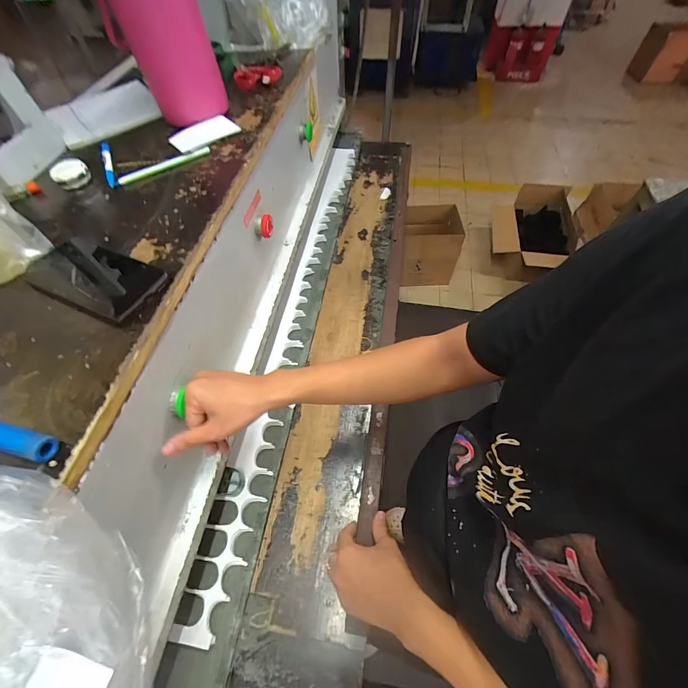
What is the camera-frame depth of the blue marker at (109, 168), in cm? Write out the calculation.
Edge pixels: (103, 142), (114, 189)
Physical size across the line of sight ≈ 7.5 cm
Size in pixels = √((114 − 103)² + (189 − 142)²) = 48 px
Focal length ≈ 330 px
Distance = focal length × physical size / size in pixels = 330 × 7.5 / 48 = 51.6 cm
